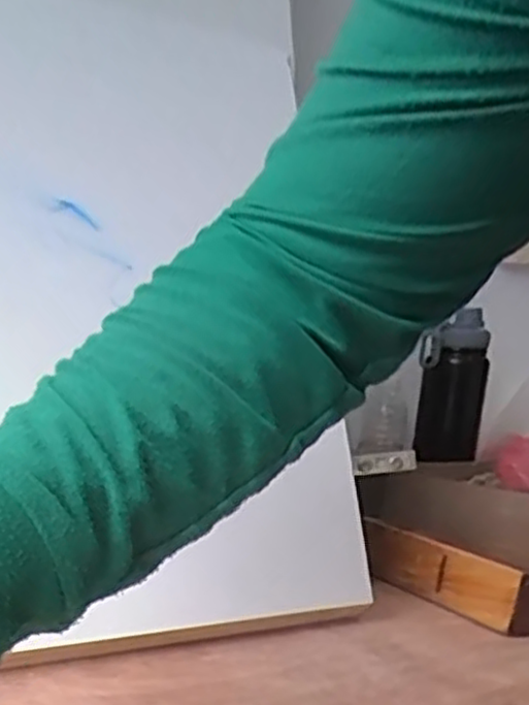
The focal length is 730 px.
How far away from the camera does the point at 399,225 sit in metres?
0.31

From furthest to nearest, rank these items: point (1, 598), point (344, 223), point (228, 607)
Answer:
point (228, 607) > point (344, 223) > point (1, 598)

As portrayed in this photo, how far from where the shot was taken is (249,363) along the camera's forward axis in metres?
0.30

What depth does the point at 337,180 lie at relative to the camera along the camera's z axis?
30.9 cm

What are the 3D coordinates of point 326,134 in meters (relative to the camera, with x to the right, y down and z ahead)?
(0.019, -0.076, 0.309)

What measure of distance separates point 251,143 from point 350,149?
547 mm

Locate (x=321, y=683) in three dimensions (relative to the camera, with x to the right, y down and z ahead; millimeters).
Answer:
(37, 206, 436)

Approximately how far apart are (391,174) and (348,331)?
60 mm

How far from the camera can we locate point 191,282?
0.32m

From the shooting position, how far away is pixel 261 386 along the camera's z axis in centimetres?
29.7

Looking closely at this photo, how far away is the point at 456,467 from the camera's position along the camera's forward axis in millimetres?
972

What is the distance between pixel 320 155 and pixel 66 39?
0.34 meters

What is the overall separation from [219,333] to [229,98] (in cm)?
54.8

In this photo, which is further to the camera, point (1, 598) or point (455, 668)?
point (455, 668)

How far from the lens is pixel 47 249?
2.024 ft

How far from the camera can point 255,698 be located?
1.324ft

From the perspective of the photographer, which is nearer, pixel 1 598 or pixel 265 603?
pixel 1 598

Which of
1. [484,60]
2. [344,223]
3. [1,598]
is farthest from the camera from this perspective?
[344,223]

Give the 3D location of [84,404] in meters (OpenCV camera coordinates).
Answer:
(-0.066, 0.019, 0.261)

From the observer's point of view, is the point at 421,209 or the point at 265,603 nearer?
the point at 421,209

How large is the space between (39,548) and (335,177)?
0.18 m

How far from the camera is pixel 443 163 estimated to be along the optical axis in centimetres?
29.8

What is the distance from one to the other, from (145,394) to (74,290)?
0.42 metres
